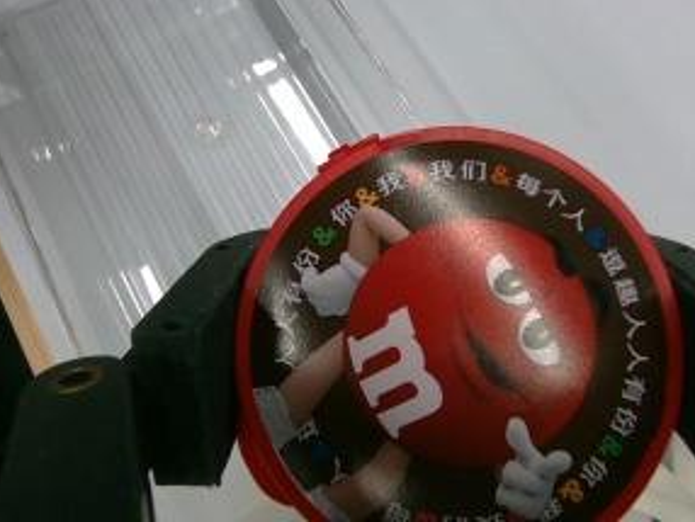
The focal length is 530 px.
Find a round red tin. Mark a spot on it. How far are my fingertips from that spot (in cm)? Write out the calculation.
Where the fingertips would meet: at (439, 260), depth ~ 11.2 cm
Round red tin: at (458, 328), depth ~ 7.3 cm
Ahead = object depth - fingertip depth = 7.3 - 11.2 = -3.9 cm
Right of the fingertips ~ 0.0 cm
Down from the fingertips ~ 0.7 cm
Distance = sqrt(ahead**2 + right**2 + down**2) = sqrt((-3.9)**2 + 0.0**2 + 0.7**2) = 4.0 cm
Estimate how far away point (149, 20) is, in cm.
31.4
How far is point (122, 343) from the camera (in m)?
0.257
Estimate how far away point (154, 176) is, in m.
0.283
